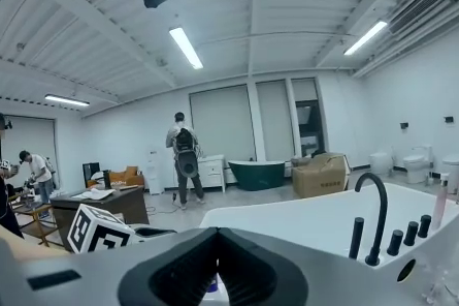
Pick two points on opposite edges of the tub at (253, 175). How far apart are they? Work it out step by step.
Actual span ≈ 105.2 cm
Opposite edges: (235, 176), (284, 176)
Apparent span = 284 − 235 = 49 px
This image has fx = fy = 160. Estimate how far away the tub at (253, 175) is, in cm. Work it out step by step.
Depth = focal length × actual span ÷ apparent span = 160 × 105.2 ÷ 49 = 343.5 cm
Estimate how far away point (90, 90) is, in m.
3.04
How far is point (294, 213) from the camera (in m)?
0.91
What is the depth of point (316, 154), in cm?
302.2
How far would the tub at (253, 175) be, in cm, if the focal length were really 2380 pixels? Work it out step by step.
Depth = focal length × actual span ÷ apparent span = 2380 × 105.2 ÷ 49 = 5109.7 cm
